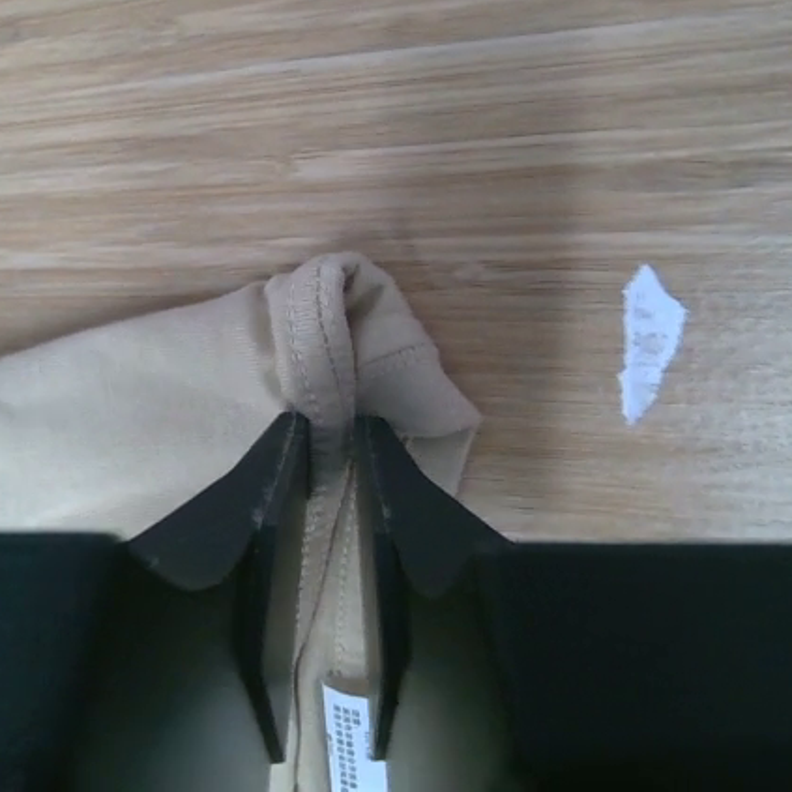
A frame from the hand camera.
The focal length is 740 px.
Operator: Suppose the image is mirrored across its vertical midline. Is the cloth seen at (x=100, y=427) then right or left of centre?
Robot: Right
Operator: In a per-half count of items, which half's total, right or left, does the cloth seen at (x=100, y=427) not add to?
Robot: Right
